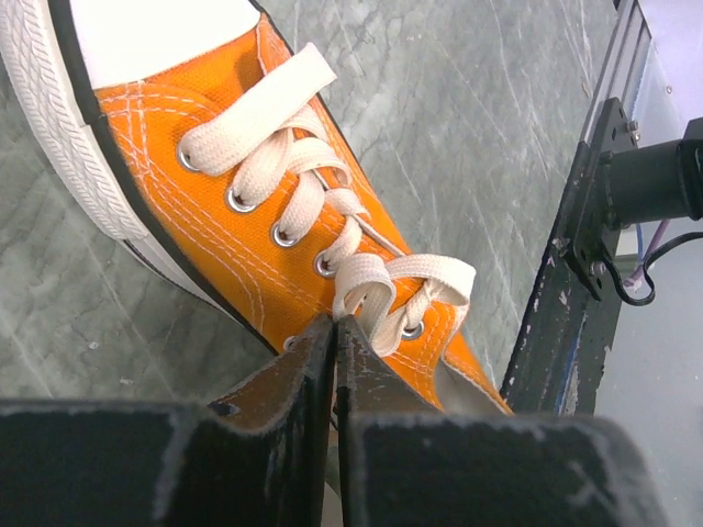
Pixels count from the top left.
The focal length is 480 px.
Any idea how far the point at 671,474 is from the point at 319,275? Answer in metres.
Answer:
They're about 0.530 metres apart.
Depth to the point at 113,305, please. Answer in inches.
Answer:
Somewhere near 5.9 inches.
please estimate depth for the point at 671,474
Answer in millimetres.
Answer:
It's about 486 millimetres away.
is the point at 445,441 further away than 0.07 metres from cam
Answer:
no
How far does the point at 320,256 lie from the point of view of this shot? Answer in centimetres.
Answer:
The camera is 14.6 centimetres from the point at 320,256.
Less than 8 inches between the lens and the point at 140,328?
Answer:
yes
